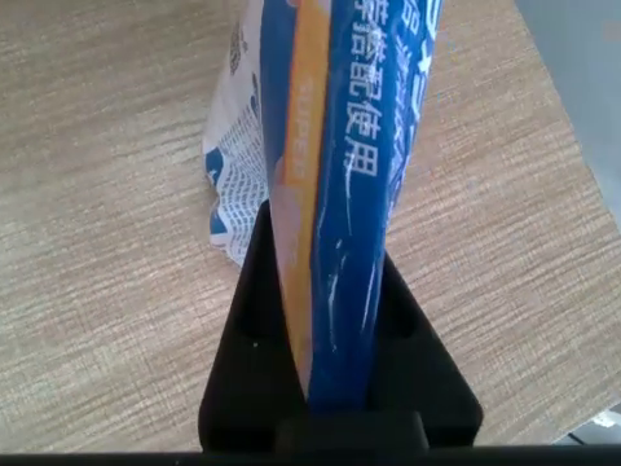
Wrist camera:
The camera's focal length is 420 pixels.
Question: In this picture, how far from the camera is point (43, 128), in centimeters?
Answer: 16.3

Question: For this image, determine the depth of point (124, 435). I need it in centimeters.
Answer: 16.4

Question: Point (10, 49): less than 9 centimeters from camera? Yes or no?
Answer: no

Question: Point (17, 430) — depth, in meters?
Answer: 0.153

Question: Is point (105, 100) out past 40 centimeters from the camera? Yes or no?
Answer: no

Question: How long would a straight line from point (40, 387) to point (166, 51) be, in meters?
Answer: 0.151

